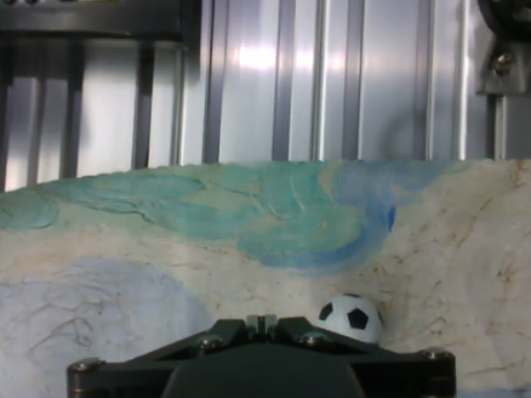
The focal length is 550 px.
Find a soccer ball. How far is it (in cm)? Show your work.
Pixel: (349, 317)
Opposite edges: (324, 306), (382, 325)
Apparent span = √((382 - 324)² + (325 - 306)²) = 61 px
Real span ≈ 3.0 cm
Depth = focal length × real span / apparent span = 550 × 3.0 / 61 = 27.0 cm
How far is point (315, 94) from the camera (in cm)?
30.9
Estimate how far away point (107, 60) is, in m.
0.310
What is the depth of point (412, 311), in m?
0.300
